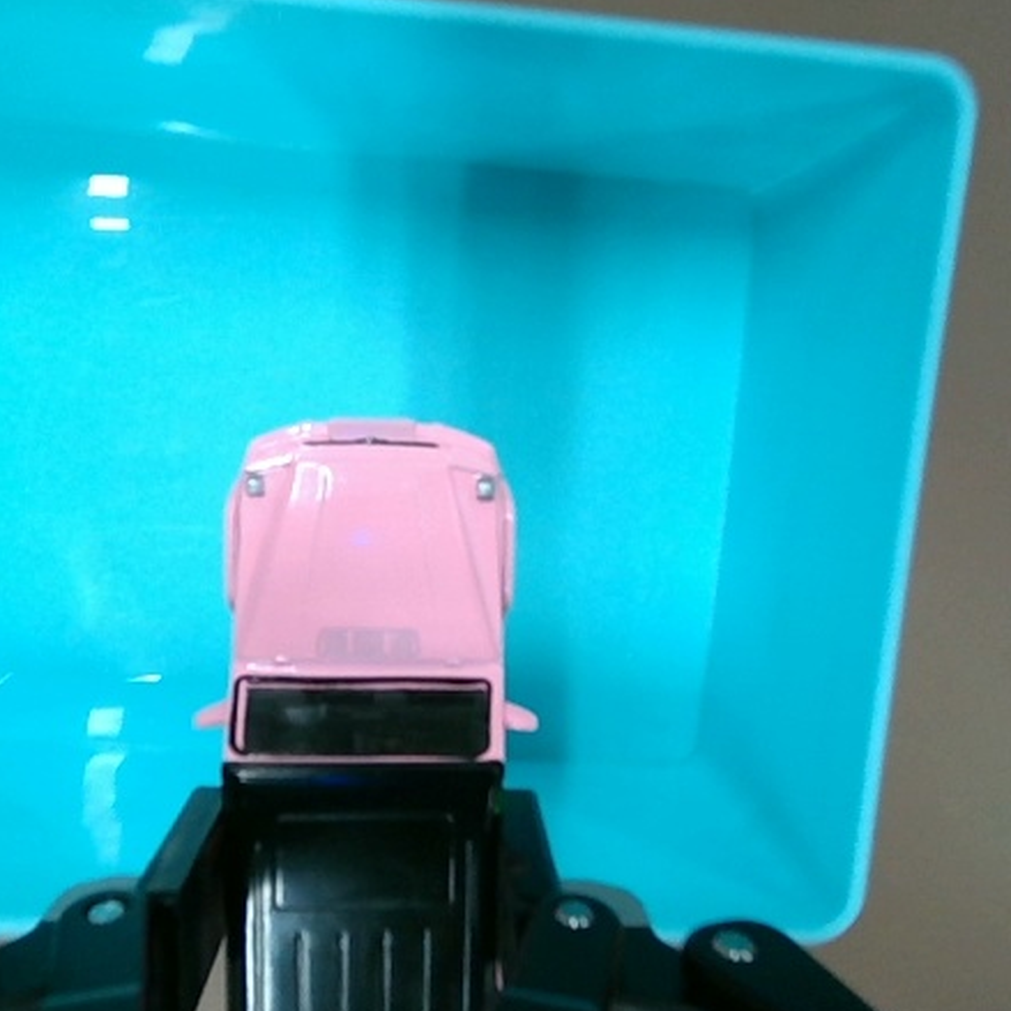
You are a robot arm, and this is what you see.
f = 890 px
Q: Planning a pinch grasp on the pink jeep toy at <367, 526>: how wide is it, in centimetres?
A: around 5.0 cm
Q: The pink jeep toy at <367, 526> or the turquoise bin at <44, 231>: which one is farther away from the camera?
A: the turquoise bin
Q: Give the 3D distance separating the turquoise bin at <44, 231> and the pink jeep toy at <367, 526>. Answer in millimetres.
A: around 211 mm
